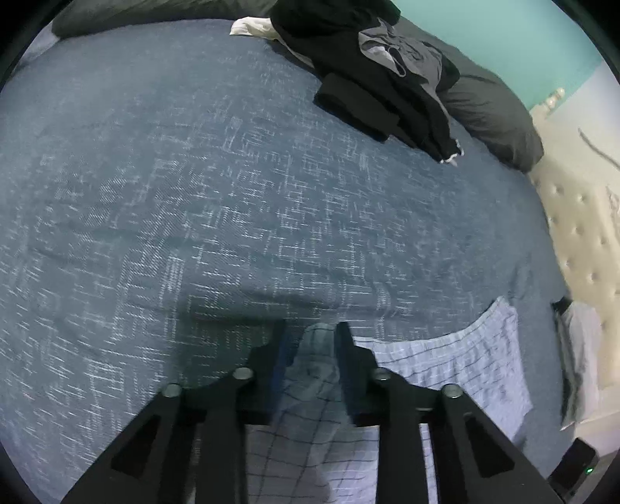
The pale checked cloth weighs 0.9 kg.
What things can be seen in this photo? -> A bed with a bluish-grey cover, a pale checked cloth, dark pillows, a pile of black and grey clothes, a cream tufted panel, and black gripper fingers.
I'm trying to tell which is farther from the camera, point (x=327, y=132) or point (x=231, y=218). -> point (x=327, y=132)
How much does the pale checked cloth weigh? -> The pale checked cloth weighs 0.9 kg.
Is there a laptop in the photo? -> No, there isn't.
the depth at point (x=296, y=441) in m? Digits only. -> 0.106
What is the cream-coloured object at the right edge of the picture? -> It is a padded, button-tufted panel that looks like a headboard.
Next: the point near (x=446, y=361) or point (x=170, y=180), which is closer to the camera? -> point (x=170, y=180)
